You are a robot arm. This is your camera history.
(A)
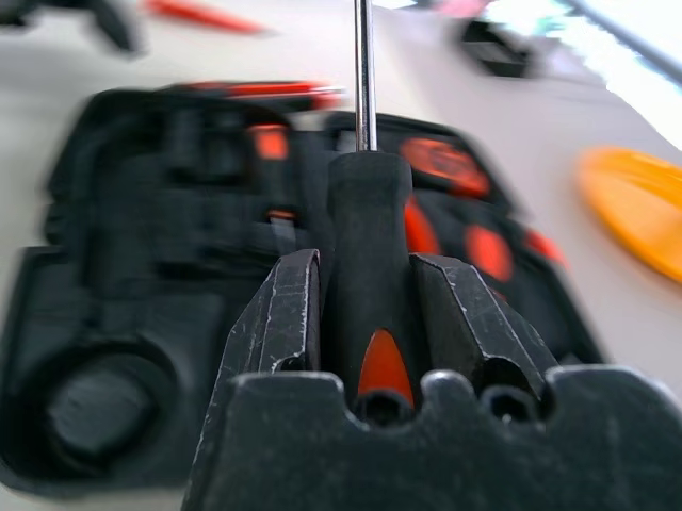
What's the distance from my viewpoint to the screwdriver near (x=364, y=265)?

The screwdriver near (x=364, y=265) sits about 9.8cm away.

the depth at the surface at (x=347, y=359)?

Depth: 8.2cm.

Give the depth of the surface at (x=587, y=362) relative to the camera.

23.6cm, roughly.

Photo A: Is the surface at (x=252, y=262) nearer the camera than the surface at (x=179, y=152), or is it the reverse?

I'd say the surface at (x=252, y=262).

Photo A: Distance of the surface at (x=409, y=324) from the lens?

About 8.7cm from the camera.

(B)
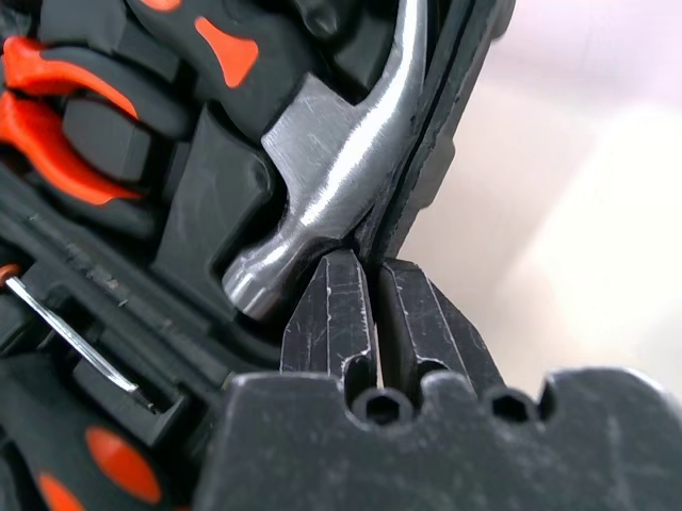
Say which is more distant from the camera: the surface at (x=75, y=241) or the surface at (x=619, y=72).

The surface at (x=619, y=72) is the farther one.

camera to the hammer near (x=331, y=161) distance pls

8.4cm.

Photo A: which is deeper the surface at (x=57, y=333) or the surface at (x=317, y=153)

Farther: the surface at (x=317, y=153)

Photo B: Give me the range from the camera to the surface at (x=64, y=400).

About 10.4cm from the camera.

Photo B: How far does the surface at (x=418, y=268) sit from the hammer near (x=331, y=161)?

Approximately 2.7cm.

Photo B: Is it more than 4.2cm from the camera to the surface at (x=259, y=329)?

yes

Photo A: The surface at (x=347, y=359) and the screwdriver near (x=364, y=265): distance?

Just about 2.5cm.

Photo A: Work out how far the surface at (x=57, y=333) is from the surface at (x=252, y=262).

9.2cm

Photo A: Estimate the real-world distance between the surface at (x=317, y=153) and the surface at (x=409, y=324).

Just about 21.9cm.

